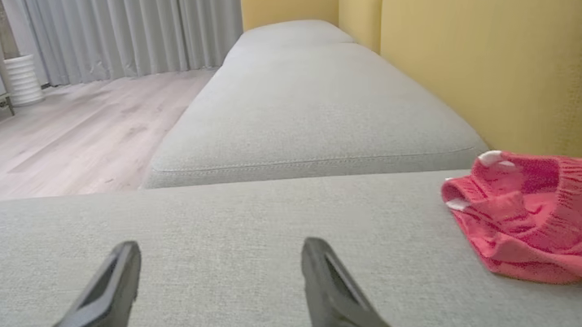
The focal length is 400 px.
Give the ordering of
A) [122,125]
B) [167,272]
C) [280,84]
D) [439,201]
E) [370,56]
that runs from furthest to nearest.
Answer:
[122,125], [370,56], [280,84], [439,201], [167,272]

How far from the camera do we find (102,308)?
0.245 ft

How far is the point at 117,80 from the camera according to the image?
3.705m

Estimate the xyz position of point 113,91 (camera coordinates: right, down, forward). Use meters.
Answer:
(-1.432, -0.597, 3.160)

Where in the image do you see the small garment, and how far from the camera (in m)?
(562, 229), 0.286 m

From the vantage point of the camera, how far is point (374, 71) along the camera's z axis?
3.480 ft

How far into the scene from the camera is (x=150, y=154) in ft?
5.609

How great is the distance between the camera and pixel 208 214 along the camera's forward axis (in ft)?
1.251

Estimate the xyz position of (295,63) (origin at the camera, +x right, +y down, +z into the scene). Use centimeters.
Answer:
(0.8, -27.7, 119.7)

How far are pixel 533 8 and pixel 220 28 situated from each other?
3350 millimetres

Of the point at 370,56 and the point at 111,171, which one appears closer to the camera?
the point at 370,56

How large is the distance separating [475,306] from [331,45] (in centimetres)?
136.5

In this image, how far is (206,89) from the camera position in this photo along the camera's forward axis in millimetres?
1109

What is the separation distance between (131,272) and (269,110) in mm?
689

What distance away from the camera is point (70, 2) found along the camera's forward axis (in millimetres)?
3556

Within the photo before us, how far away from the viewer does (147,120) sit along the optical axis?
223.6cm

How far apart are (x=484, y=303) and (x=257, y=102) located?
632mm

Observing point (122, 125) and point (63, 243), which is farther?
point (122, 125)
